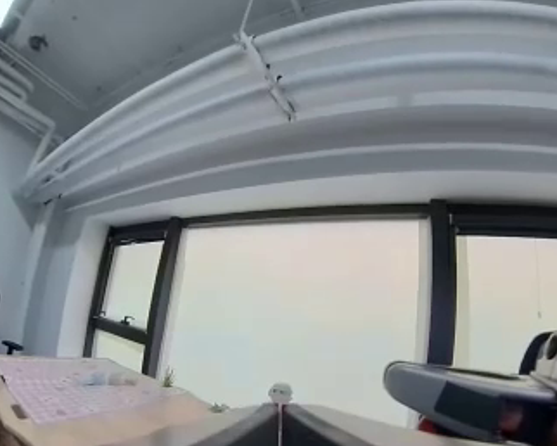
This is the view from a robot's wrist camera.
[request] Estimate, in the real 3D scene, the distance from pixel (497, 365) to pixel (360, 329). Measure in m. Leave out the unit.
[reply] 0.67
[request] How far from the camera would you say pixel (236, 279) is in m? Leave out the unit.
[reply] 1.59
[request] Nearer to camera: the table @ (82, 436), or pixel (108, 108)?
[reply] table @ (82, 436)
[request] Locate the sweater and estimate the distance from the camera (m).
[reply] Not in the image.
